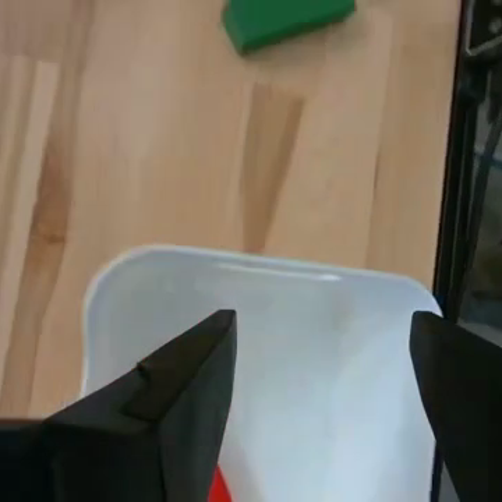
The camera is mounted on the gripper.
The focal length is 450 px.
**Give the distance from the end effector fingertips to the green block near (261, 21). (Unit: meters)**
Around 0.191 meters to the green block near (261, 21).

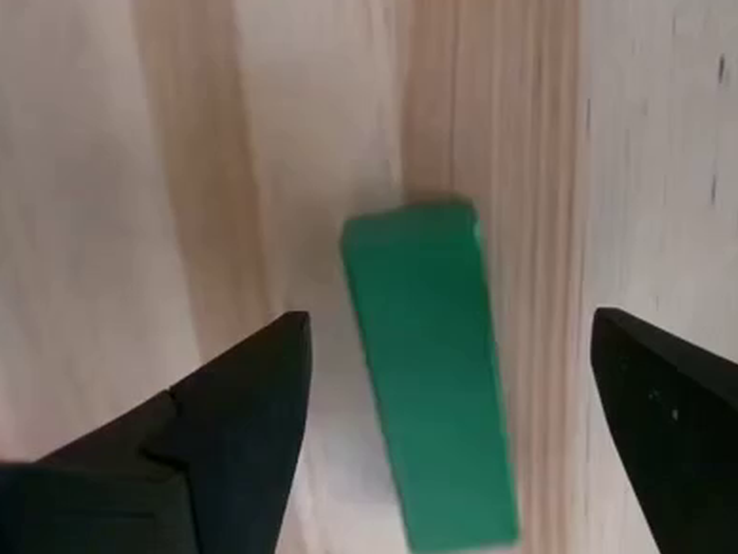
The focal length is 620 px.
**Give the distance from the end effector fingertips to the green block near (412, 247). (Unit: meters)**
Around 0.018 meters to the green block near (412, 247).

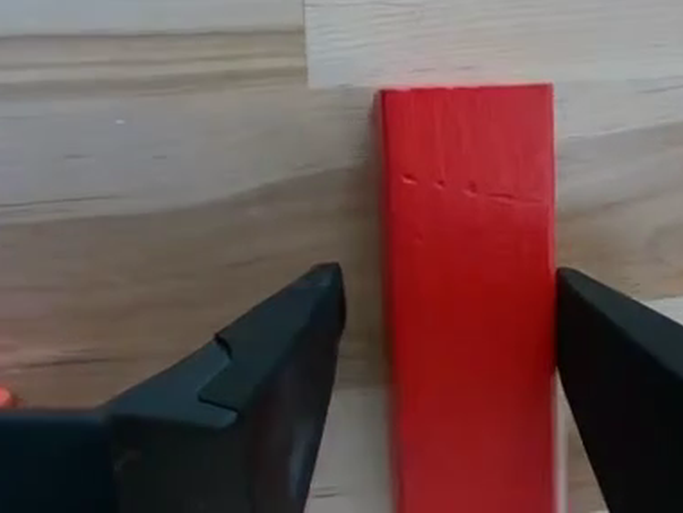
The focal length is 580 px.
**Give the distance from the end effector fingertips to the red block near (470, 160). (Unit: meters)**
Around 0.029 meters to the red block near (470, 160).

